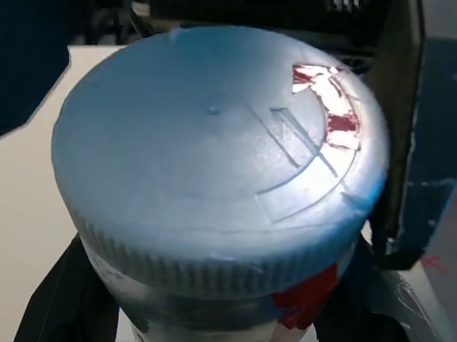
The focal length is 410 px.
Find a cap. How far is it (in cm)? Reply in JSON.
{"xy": [219, 154], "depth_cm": 6.4}
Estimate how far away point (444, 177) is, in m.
0.065
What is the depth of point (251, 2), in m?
0.112
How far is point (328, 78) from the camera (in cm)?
7.3
